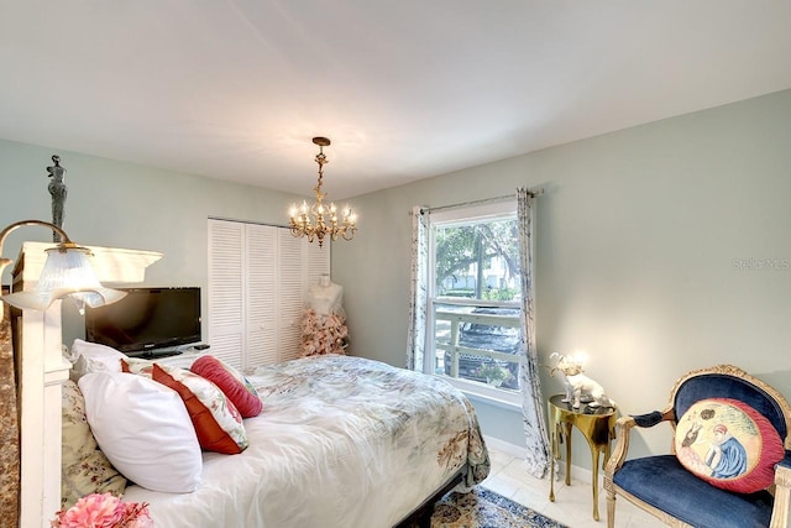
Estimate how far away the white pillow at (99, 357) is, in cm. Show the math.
Edges: (72, 344), (128, 358)
True size ≈ 28.7 cm
Size in pixels = sqrt((128 - 72)^2 + (358 - 344)^2) = 58 px
Focal length ≈ 340 px
Depth = focal length * true size / size in pixels = 340 * 28.7 / 58 = 168.2 cm
